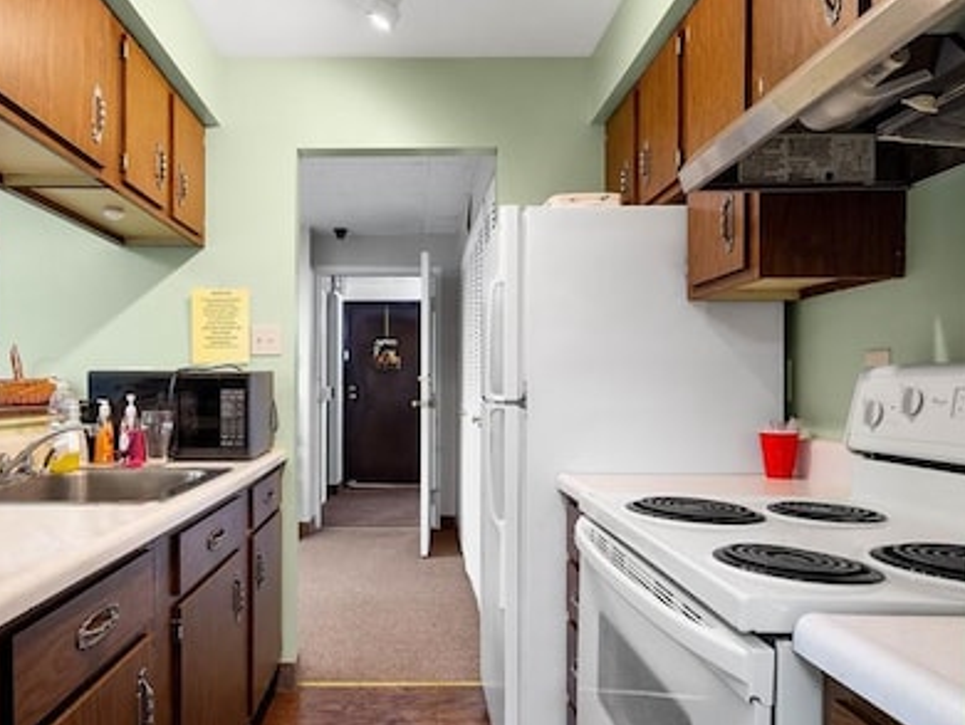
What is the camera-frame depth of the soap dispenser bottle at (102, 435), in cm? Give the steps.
Edge pixels: (107, 399), (102, 464)
Actual span across the line of sight ≈ 21.6 cm
Span in the image = sqrt((107 - 102)^2 + (464 - 399)^2) = 65 px
Focal length ≈ 700 px
Distance from the camera = focal length * actual span / span in the image = 700 * 21.6 / 65 = 232.6 cm
